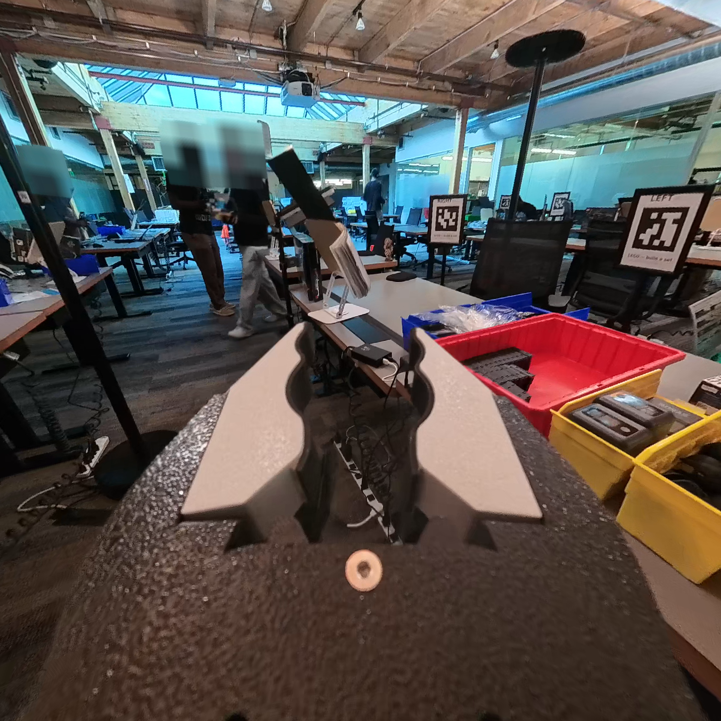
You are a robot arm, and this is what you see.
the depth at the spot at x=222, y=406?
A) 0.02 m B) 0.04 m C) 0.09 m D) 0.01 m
C) 0.09 m
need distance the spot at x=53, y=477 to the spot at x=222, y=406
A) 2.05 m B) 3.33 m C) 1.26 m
A) 2.05 m
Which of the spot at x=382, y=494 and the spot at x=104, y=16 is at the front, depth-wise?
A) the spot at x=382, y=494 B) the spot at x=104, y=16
A) the spot at x=382, y=494
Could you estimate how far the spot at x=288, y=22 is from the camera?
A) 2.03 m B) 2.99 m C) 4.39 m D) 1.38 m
C) 4.39 m
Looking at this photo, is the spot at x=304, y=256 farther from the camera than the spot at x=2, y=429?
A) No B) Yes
A) No
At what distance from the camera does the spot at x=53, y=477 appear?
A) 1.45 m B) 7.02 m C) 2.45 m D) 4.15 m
A) 1.45 m
